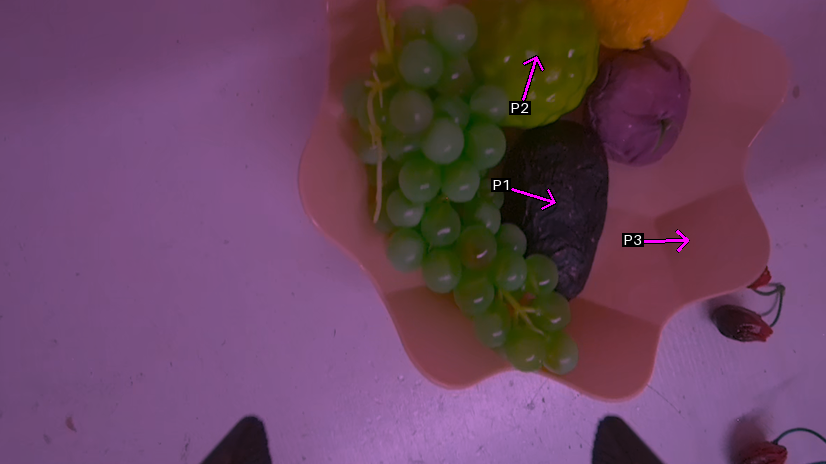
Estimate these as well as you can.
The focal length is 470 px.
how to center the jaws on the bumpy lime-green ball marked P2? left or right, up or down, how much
0.052 m to the right, 0.038 m up
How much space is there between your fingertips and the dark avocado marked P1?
~0.159 m
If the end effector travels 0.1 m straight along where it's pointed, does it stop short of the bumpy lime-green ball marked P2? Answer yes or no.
Yes
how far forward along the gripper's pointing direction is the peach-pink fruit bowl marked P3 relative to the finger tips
~0.159 m
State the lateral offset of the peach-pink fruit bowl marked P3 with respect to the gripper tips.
0.148 m to the right
